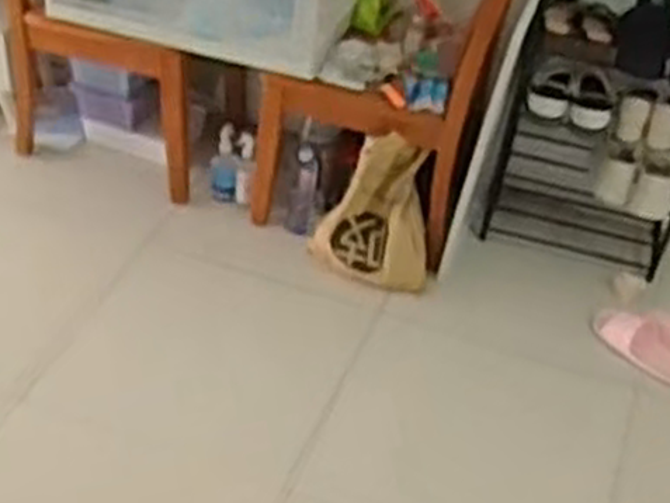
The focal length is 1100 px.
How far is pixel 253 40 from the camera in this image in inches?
99.60

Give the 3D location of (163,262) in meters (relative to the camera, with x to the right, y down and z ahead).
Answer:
(-0.402, 0.026, 2.552)

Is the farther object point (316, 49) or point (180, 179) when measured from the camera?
point (180, 179)

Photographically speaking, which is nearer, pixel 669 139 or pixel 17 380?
pixel 17 380

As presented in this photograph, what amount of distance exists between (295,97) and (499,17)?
1.662ft

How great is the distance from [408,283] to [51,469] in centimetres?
100.8

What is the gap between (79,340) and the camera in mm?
2304

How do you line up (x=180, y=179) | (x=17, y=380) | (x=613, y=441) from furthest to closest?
(x=180, y=179)
(x=613, y=441)
(x=17, y=380)

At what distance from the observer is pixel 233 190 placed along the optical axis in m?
2.871

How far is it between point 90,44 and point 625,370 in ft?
5.091

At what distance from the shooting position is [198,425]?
221.0 centimetres

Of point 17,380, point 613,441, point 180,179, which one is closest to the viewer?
point 17,380

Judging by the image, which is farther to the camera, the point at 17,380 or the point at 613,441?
the point at 613,441

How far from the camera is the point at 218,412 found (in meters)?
2.232

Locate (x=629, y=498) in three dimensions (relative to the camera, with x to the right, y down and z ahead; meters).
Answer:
(0.636, 0.535, 2.374)

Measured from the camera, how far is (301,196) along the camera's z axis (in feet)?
9.154

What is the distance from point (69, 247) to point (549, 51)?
119.6 cm

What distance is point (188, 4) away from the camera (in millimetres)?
2619

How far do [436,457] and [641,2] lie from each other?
110.3 cm

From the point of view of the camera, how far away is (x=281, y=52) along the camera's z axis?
2.504m

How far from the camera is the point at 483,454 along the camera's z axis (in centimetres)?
253.2

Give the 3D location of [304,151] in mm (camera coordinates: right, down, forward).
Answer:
(-79, -245, 2748)

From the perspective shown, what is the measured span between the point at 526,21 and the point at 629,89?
280 mm
